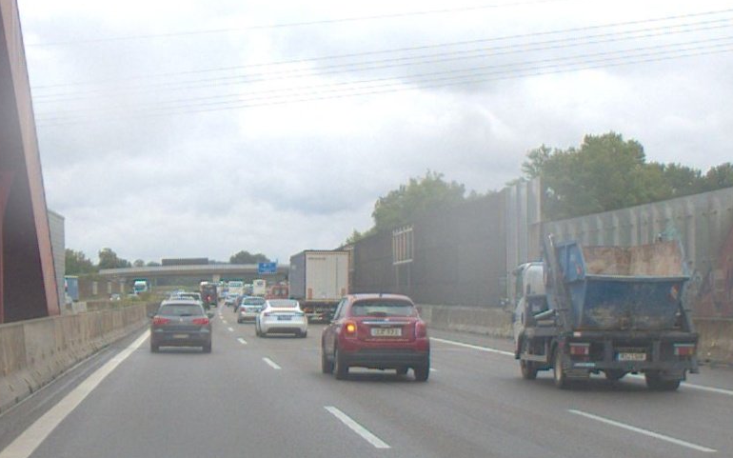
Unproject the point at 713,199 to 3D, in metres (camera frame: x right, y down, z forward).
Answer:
(9.08, -0.72, 41.74)

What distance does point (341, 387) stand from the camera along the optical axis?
2643cm

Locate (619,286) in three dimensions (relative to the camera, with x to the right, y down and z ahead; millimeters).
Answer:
(4166, 921, 26091)

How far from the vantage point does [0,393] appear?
61.8 feet

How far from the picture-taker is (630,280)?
1026 inches

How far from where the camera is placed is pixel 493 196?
75.4 meters

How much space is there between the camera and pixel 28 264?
3684 cm

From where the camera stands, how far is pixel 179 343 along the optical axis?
4092cm

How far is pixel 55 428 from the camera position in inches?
687

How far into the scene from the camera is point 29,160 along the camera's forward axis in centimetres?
3339

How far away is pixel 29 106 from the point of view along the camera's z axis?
33557 millimetres
